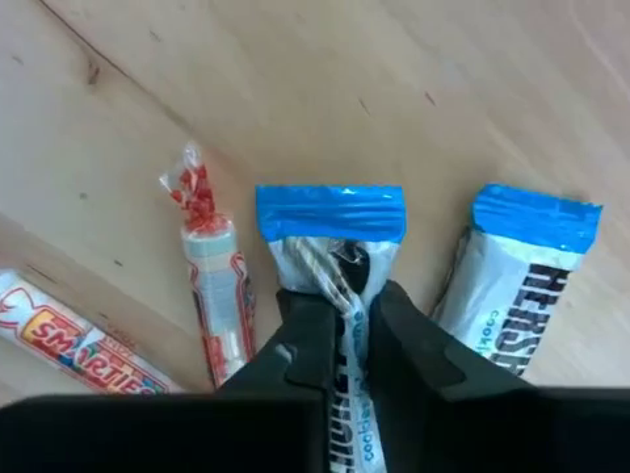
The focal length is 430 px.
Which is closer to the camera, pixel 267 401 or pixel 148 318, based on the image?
pixel 267 401

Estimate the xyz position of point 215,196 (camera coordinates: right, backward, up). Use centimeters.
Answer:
(-2.3, -9.9, 0.9)

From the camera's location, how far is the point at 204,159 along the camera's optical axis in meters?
0.096

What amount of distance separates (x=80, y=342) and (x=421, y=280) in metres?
0.086

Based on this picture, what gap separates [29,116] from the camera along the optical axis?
0.298 ft

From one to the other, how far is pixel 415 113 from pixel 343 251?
35 millimetres

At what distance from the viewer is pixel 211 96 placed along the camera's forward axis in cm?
9.1

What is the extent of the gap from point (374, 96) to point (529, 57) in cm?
3.5

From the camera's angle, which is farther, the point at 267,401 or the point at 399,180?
the point at 399,180

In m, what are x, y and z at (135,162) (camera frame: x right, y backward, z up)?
(-0.040, -0.096, 0.017)

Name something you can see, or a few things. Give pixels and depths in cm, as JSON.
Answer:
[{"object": "pinkish stick", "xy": [214, 281], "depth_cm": 9.7}, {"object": "blue-and-white bar", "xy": [331, 237], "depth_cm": 9.5}]

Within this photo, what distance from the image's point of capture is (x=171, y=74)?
0.089m

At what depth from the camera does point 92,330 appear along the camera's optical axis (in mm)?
105

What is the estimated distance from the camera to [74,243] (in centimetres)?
10.2

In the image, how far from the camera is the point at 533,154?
0.328 ft

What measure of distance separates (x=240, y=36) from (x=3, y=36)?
0.156 ft

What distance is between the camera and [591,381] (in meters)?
0.127

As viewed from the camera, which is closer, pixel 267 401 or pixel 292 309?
pixel 267 401
